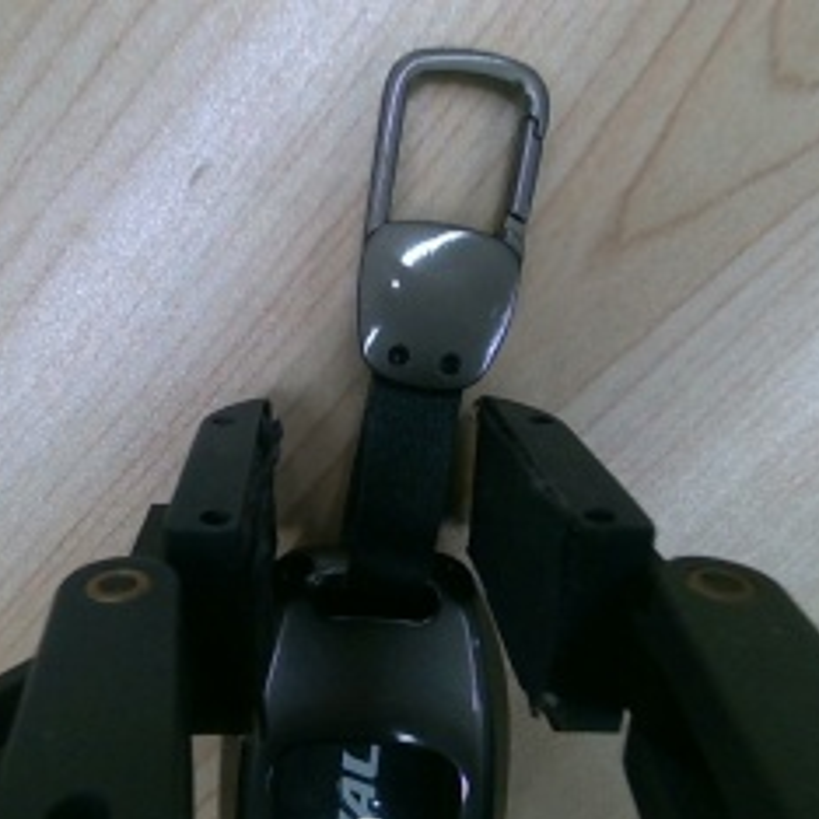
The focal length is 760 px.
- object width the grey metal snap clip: 2.1cm
